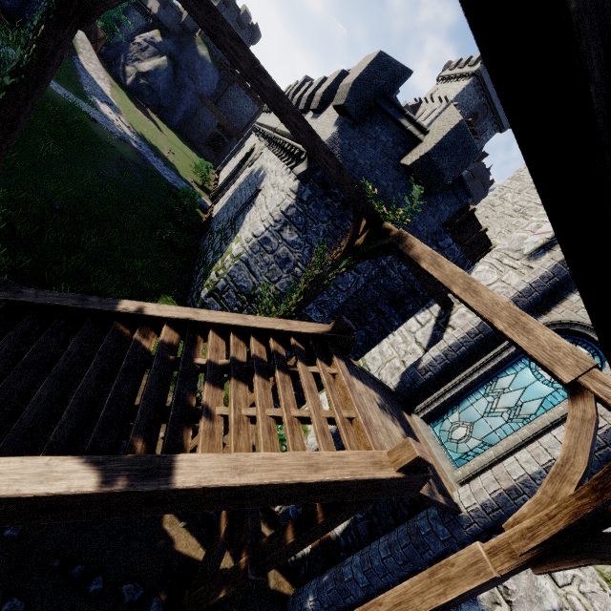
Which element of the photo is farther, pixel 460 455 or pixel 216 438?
pixel 460 455

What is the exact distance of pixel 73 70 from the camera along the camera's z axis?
25.6 m

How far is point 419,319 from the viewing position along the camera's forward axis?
9305 millimetres

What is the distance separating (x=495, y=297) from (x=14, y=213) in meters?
13.0

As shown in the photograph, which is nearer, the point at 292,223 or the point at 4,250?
the point at 4,250

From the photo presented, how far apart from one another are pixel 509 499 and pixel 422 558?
1.96 m

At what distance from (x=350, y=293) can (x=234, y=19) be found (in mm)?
48743

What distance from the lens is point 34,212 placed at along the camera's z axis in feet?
33.3

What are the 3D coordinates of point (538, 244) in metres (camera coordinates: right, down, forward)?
(6.04, -1.57, 7.91)

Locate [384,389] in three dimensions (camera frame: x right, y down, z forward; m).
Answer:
(1.94, 2.06, 7.52)

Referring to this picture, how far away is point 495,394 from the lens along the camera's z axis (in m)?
6.85

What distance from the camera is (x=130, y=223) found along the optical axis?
1473 cm

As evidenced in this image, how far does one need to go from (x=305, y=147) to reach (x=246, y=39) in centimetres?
5157

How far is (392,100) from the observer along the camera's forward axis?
9.85 metres

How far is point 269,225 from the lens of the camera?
1195 cm

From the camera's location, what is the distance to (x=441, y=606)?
9.04 feet

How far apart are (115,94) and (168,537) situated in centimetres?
3862

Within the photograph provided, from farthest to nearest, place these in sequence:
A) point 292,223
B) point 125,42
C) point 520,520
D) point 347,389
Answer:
point 125,42 → point 292,223 → point 347,389 → point 520,520

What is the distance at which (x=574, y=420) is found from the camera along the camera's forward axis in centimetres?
286

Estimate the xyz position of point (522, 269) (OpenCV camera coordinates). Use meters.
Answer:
(5.58, -0.92, 7.85)

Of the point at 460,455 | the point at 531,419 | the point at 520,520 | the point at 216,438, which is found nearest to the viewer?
the point at 520,520

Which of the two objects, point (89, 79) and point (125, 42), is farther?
point (125, 42)

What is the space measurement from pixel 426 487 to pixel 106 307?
6137mm
